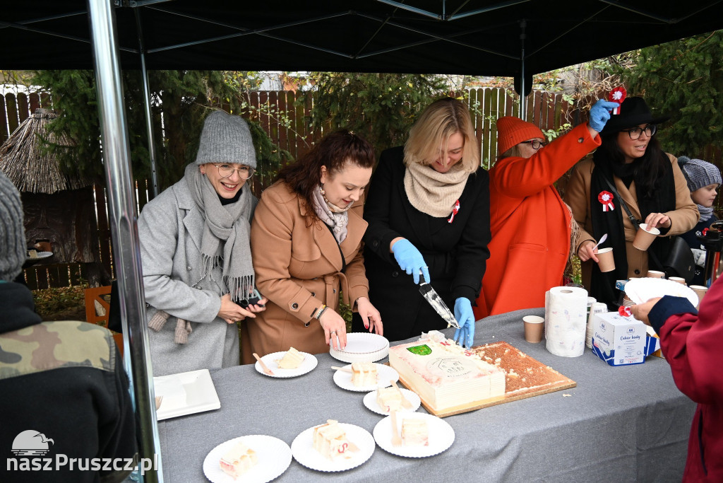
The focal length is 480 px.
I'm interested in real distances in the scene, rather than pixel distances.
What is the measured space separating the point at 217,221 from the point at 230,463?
3.33 feet

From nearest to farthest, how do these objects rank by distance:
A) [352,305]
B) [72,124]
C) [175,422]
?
1. [175,422]
2. [352,305]
3. [72,124]

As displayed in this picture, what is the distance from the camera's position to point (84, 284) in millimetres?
5941

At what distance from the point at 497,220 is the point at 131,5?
7.07ft

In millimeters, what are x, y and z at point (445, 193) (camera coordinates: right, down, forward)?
(402, -229, 2287)

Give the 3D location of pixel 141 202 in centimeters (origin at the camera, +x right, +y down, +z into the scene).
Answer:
(-256, -45, 559)

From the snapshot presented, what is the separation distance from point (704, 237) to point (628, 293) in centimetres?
91

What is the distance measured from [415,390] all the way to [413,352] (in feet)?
0.48

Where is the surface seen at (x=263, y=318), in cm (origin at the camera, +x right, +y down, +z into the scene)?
(-43, 34, 211)

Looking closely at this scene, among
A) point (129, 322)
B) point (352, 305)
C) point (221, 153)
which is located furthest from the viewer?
point (352, 305)

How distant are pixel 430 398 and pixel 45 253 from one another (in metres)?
4.55

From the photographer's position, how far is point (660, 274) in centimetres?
207

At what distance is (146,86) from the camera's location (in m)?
3.04

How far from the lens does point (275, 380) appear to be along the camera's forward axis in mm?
1634

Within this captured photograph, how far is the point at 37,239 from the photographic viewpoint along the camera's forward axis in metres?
4.72

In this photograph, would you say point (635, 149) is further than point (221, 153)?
Yes

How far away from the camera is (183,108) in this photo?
4.55 metres

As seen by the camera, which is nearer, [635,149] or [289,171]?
[289,171]

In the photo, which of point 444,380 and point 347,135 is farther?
point 347,135

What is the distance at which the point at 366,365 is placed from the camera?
1.59 metres

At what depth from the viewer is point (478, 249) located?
91.5 inches

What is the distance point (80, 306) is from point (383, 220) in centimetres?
473

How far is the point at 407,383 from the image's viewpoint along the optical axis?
1.59 metres
